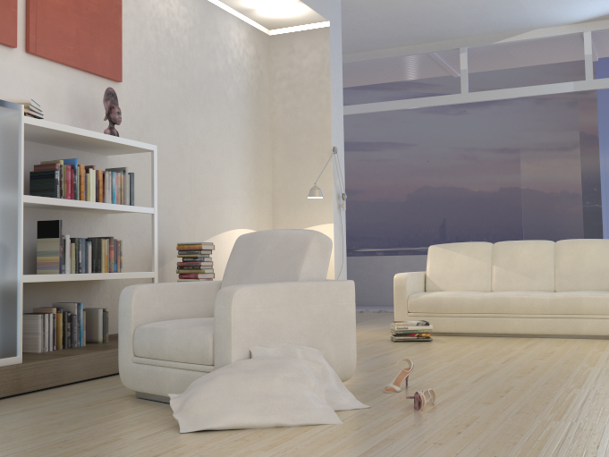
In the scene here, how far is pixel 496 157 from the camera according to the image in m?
16.0

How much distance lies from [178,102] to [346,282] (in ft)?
11.3

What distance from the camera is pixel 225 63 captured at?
7.73 metres

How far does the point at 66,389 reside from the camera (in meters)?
4.38

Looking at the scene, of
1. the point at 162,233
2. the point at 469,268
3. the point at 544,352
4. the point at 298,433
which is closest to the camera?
the point at 298,433

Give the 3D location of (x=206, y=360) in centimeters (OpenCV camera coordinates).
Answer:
(-45, 60, 363)

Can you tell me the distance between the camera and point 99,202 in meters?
5.21

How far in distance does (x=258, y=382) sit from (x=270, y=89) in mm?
5695

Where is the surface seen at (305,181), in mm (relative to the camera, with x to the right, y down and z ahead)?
(9, -505, 8415)

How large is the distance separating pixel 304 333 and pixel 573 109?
7124mm

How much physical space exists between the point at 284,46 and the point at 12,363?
532 centimetres

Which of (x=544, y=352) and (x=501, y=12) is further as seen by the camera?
(x=501, y=12)

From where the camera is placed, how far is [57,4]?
18.1ft

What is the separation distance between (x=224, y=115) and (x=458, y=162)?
8.93m

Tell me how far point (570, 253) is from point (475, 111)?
898cm

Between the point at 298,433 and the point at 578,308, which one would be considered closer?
the point at 298,433

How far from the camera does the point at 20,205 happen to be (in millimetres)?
4251

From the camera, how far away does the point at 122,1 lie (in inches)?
246

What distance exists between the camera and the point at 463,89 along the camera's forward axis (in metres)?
10.4

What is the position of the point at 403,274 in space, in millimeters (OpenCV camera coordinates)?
(924, 423, 7408)

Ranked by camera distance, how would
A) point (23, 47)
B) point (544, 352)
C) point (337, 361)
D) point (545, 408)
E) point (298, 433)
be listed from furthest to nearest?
1. point (544, 352)
2. point (23, 47)
3. point (337, 361)
4. point (545, 408)
5. point (298, 433)

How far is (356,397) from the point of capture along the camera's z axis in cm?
396

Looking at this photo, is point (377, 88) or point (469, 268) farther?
point (377, 88)
